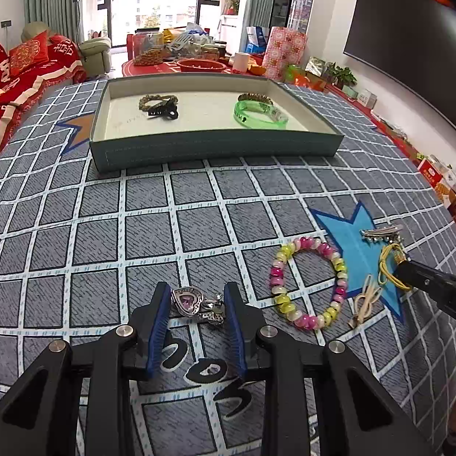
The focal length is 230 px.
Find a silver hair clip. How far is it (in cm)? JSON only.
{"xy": [189, 301], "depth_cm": 12.7}
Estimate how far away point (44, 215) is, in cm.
16.2
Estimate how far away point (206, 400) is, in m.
0.097
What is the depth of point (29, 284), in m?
0.126
